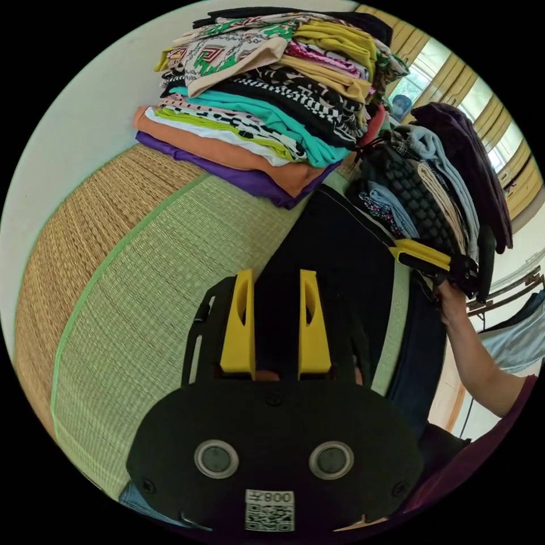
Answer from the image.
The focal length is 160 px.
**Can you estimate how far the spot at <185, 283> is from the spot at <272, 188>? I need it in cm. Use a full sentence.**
Between the spot at <272, 188> and the spot at <185, 283>, the distance is 22 cm.

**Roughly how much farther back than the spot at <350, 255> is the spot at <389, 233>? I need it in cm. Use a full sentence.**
Depth-wise, the spot at <389, 233> exceeds the spot at <350, 255> by 8 cm.

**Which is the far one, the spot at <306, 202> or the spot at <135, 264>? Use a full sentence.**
In this photo, of the spot at <306, 202> and the spot at <135, 264>, the more distant one is the spot at <306, 202>.

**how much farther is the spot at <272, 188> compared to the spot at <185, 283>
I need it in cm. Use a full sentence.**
How much farther the spot at <272, 188> is than the spot at <185, 283> from the camera: 6 cm.

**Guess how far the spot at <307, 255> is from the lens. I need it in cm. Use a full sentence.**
The spot at <307, 255> appears at a camera distance of 28 cm.

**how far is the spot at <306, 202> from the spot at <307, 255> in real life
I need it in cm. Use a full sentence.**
The distance separating the spot at <307, 255> and the spot at <306, 202> is roughly 14 cm.

